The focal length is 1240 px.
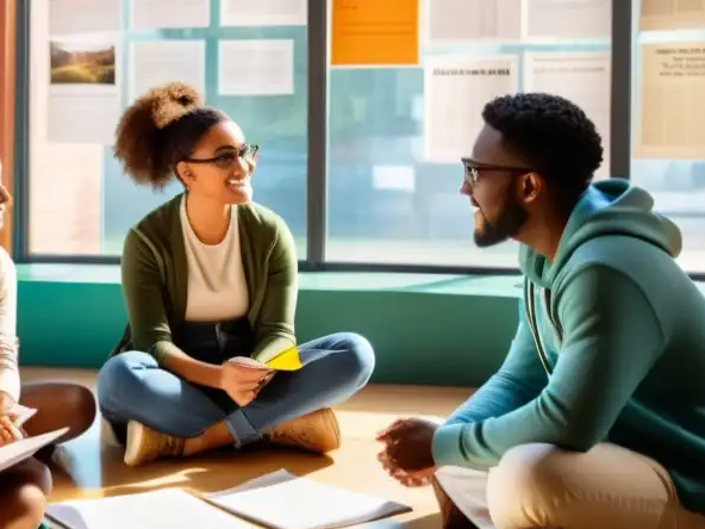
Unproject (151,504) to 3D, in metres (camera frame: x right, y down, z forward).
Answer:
(-0.51, 0.61, 3.19)

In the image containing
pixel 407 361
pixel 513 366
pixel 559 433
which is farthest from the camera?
pixel 407 361

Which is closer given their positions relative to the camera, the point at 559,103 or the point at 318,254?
the point at 559,103

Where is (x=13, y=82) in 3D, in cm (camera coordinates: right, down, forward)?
(-146, -78, 527)

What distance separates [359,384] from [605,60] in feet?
6.34

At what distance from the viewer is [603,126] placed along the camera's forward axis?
4997mm

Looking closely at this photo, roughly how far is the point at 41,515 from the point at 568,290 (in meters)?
1.14

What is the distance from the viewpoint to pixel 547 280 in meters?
2.69

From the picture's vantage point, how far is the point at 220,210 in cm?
385

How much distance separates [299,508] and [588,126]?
122 cm

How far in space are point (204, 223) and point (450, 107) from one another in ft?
5.32

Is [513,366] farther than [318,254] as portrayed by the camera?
No

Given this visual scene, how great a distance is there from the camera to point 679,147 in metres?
4.98

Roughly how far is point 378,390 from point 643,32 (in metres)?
1.77

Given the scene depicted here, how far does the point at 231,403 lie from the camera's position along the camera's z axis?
3.75m

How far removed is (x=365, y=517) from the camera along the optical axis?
10.2ft

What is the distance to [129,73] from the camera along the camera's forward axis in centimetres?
530

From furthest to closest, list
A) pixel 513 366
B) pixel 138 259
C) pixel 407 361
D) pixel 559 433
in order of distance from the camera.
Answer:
pixel 407 361, pixel 138 259, pixel 513 366, pixel 559 433

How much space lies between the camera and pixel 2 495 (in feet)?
7.85

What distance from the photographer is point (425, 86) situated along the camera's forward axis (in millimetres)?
5134

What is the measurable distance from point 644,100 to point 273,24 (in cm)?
156

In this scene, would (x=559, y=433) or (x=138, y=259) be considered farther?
(x=138, y=259)

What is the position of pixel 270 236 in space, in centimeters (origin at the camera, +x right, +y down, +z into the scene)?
(-26, -9, 389)
